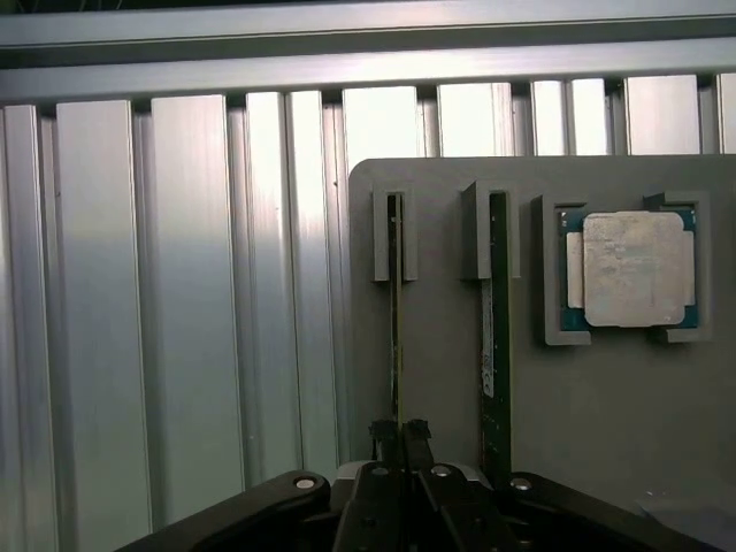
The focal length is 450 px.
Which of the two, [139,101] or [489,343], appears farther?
[139,101]

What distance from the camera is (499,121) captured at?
190 millimetres

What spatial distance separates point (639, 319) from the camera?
0.17 metres

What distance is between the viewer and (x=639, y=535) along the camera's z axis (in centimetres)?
7.7

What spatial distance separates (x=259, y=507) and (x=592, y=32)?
21.8 centimetres

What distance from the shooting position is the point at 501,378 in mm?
160

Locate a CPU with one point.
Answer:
(638, 269)

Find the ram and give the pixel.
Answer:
[396,321]

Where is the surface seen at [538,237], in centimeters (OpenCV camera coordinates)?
(6.7, -1.7, 17.5)

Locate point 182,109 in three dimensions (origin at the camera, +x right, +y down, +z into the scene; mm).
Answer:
(-77, -72, 188)

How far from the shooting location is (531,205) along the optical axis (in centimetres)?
18.0

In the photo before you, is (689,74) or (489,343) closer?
(489,343)

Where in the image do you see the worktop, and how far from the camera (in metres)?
(173, 321), 0.188 metres

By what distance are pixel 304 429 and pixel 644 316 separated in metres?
0.14

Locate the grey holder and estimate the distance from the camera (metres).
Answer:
(443, 369), 0.181 metres

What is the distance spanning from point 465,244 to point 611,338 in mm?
71

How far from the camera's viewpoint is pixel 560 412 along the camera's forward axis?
0.595 ft

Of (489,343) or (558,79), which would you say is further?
(558,79)

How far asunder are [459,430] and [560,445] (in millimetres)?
42

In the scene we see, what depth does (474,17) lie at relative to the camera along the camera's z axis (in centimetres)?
19.0

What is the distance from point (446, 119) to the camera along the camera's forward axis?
0.620ft
